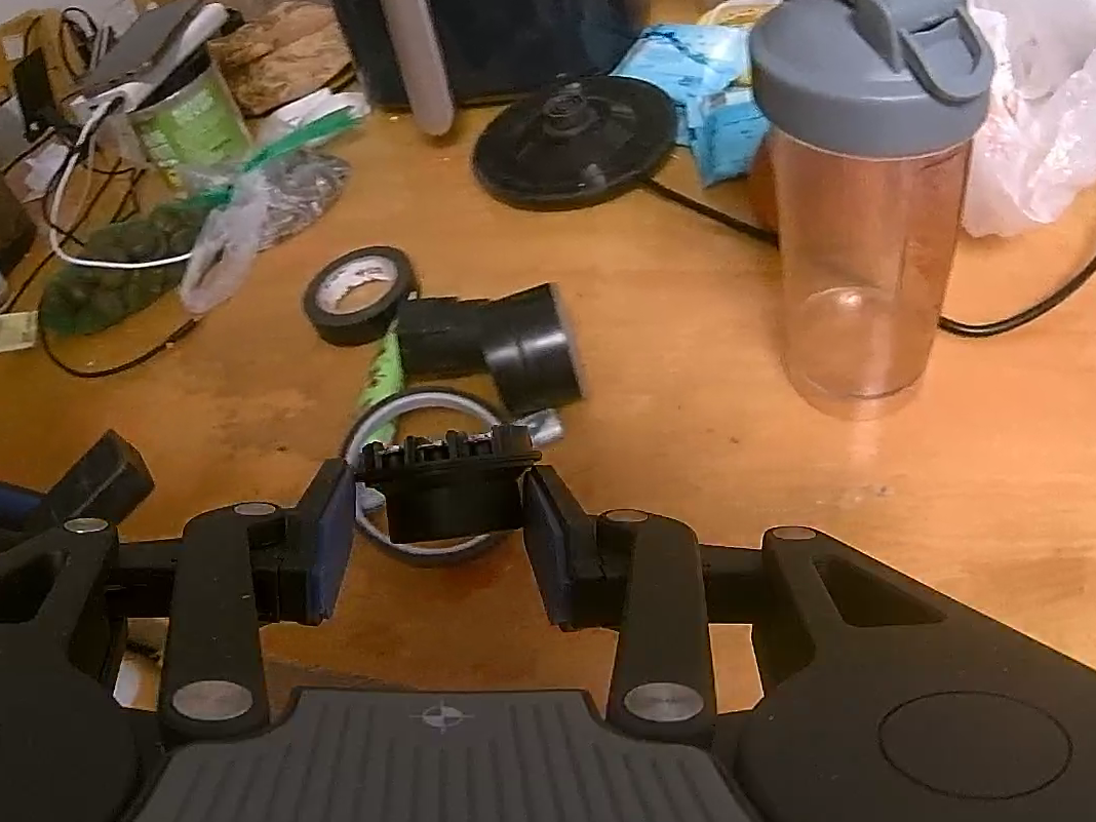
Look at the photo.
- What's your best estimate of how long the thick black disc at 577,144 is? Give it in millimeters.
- approximately 146 mm
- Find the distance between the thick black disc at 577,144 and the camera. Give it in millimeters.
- approximately 511 mm
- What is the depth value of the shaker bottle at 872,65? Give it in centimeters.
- approximately 20.3 cm
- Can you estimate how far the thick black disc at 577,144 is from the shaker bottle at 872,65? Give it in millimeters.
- approximately 312 mm
